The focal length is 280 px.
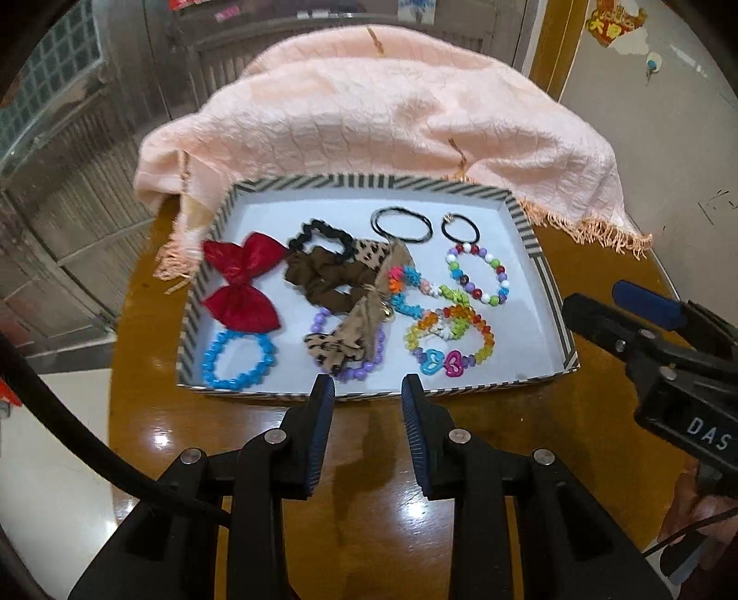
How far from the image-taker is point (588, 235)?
32.9 cm

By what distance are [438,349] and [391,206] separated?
0.554 feet

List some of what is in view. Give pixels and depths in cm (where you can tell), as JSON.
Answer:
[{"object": "leopard ribbon", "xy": [355, 323], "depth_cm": 20.5}, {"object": "brown scrunchie", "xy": [322, 281], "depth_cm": 23.4}, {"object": "purple bracelet", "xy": [366, 366]}, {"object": "blue bead bracelet", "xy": [237, 360]}, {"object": "red bow", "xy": [242, 288], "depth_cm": 22.6}, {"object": "table", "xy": [530, 423], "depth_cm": 20.6}]

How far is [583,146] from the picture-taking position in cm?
25.4

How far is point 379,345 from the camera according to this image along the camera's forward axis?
22.7 cm

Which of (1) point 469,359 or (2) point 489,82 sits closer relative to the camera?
(1) point 469,359

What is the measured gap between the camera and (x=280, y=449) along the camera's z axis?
7.2 cm

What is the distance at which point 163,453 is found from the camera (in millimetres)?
175

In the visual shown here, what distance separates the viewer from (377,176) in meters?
0.285

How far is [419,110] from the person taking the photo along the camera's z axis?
0.295m

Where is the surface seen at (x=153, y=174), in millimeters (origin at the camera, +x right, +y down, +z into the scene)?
(-251, -157, 229)

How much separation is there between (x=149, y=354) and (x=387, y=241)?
0.274 m

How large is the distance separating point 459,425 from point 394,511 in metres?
0.086

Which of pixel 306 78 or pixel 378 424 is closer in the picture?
pixel 378 424

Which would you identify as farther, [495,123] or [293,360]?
[495,123]

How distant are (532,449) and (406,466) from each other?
11.4 cm

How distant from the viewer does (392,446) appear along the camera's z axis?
197 mm

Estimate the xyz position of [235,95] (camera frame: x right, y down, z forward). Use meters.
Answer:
(-0.175, -0.278, 0.259)
